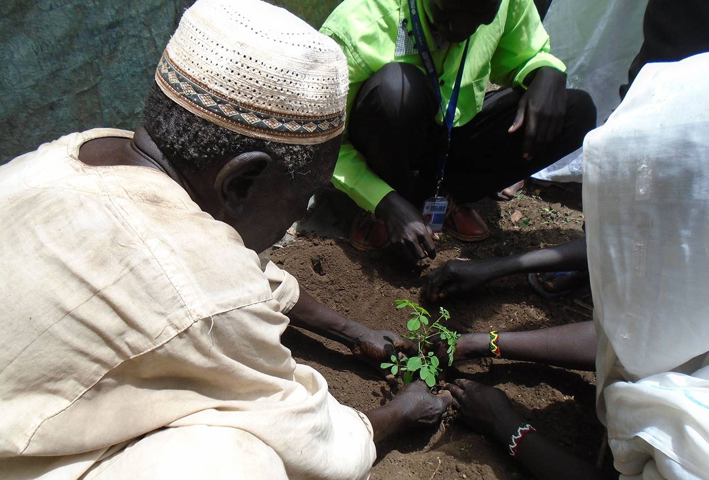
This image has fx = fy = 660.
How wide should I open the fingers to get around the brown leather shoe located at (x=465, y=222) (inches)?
3.6 inches

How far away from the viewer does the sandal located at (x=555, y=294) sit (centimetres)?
161.5 centimetres

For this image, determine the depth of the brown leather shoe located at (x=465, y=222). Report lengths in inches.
70.9 inches

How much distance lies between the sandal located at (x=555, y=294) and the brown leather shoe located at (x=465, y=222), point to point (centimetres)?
31.9 centimetres

